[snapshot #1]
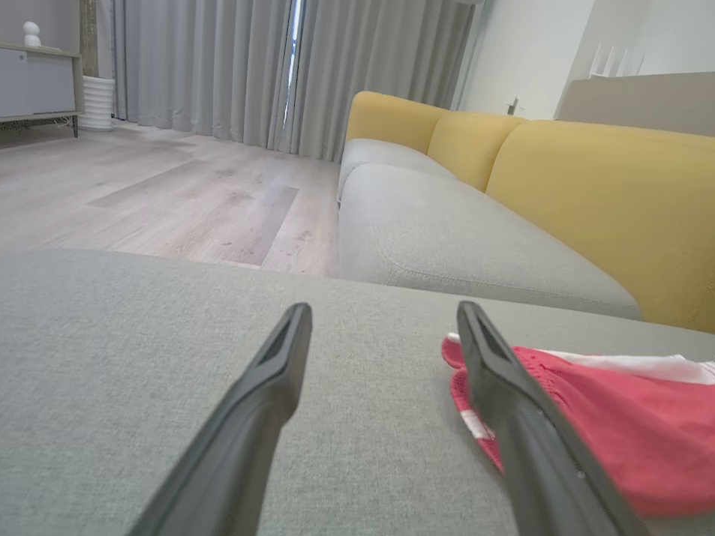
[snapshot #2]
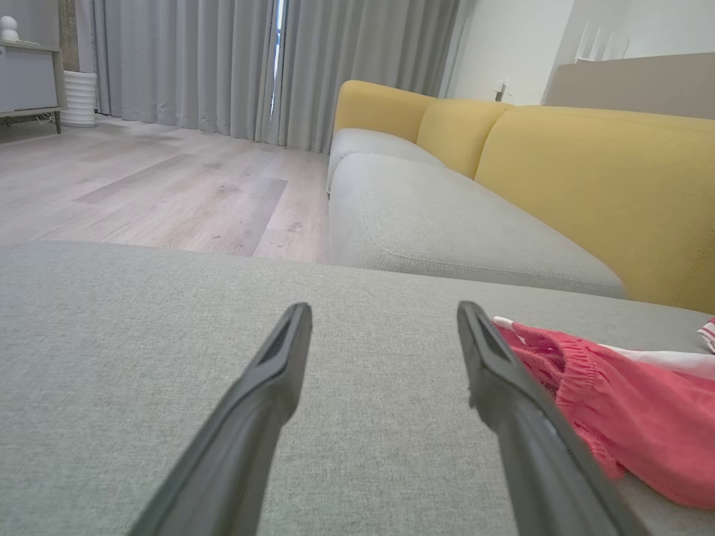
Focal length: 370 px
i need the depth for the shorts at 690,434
~7.6 inches.
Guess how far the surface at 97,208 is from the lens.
~56.6 inches.
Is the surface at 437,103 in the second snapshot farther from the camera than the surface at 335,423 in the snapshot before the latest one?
Yes.
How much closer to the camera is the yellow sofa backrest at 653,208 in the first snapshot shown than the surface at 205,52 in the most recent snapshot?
97.5 inches.
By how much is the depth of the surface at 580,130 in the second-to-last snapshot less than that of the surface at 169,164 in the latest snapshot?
41.8 inches.
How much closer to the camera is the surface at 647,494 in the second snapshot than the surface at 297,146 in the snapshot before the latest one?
132.8 inches.
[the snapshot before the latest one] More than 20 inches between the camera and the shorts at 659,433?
No.
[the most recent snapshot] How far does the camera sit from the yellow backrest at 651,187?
~28.9 inches.
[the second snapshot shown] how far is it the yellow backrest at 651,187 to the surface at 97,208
~68.9 inches.
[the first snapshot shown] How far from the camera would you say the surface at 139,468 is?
~7.1 inches.
